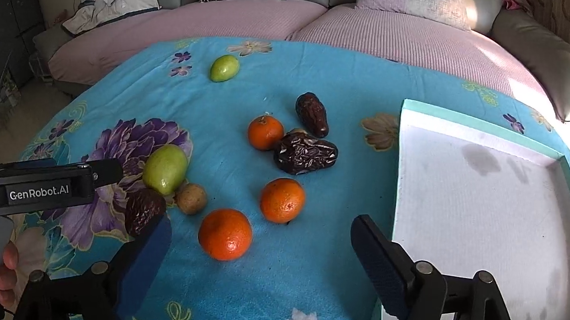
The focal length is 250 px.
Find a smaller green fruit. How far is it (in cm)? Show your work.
Pixel: (224, 68)
Edges: (208, 75), (239, 61)
Size in pixels = sqrt((239 - 208)^2 + (75 - 61)^2) = 34 px
Physical size: about 5.1 cm
Depth = focal length * physical size / size in pixels = 250 * 5.1 / 34 = 37.5 cm
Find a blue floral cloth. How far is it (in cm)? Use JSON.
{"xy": [301, 275], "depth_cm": 15.3}
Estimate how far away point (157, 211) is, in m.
0.185
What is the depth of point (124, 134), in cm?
28.5
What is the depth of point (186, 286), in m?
0.151
